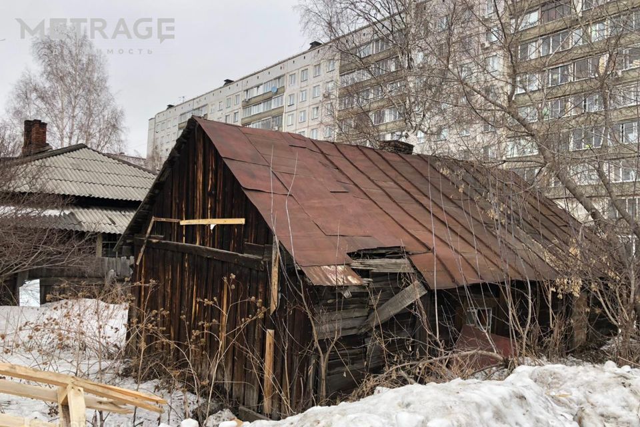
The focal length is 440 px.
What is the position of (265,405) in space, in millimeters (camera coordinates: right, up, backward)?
(-715, -2521, -5840)

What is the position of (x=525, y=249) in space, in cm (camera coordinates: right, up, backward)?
(307, -53, -664)

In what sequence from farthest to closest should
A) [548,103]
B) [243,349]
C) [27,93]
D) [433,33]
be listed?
1. [27,93]
2. [433,33]
3. [548,103]
4. [243,349]

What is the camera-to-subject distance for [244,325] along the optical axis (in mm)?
6121

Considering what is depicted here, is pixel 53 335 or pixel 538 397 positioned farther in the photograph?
pixel 53 335

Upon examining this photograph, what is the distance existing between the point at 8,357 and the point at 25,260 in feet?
20.1

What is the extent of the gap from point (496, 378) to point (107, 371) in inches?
217

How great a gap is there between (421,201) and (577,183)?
3.93m

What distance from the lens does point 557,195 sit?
11312 millimetres

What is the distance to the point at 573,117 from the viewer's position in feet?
28.0

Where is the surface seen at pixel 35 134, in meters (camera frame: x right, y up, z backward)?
(-12.54, 3.48, -19.58)

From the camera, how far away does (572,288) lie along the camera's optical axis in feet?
18.5

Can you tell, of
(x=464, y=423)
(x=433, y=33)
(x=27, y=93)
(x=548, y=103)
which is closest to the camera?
(x=464, y=423)

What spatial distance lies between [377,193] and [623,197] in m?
4.45

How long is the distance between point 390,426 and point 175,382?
14.8 ft

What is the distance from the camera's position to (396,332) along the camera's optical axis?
6.40 meters

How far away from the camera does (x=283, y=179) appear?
22.1 ft

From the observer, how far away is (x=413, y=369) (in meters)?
5.20

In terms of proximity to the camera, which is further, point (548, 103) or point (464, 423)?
point (548, 103)

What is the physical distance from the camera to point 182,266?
797 centimetres

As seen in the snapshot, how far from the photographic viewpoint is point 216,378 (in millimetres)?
6820

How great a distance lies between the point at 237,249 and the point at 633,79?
1015cm

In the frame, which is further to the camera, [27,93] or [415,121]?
[27,93]
